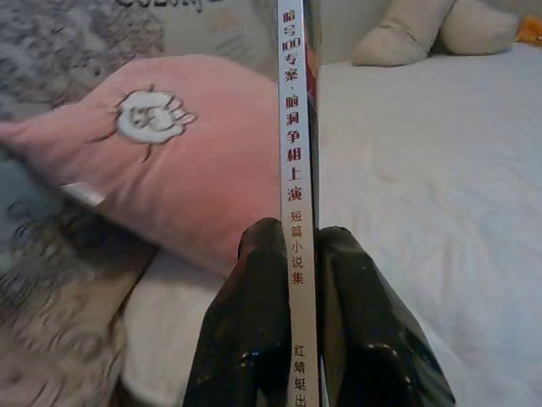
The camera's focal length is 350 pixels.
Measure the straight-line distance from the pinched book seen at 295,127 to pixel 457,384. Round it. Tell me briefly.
roughly 26 cm
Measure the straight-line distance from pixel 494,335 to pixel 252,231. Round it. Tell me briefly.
roughly 28 cm
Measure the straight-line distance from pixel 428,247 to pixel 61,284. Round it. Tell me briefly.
roughly 37 cm
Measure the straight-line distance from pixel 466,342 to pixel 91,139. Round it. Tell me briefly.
roughly 37 cm
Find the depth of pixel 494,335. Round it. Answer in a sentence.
That's 27 cm.
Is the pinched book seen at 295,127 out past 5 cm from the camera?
Yes
